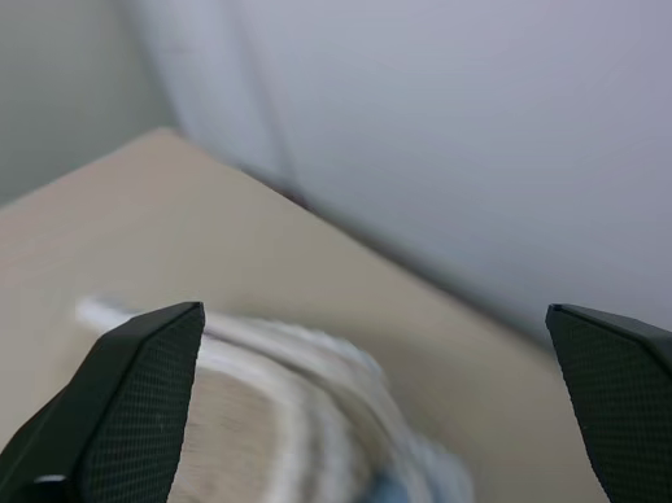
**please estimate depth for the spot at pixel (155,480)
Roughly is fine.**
The depth is 3 inches.

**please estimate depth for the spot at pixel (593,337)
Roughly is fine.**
The depth is 3 inches.

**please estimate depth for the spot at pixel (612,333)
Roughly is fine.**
The depth is 3 inches.

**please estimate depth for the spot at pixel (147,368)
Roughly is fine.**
The depth is 3 inches.

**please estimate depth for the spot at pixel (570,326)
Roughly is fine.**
The depth is 4 inches.

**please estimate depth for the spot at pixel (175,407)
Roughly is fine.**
The depth is 3 inches.

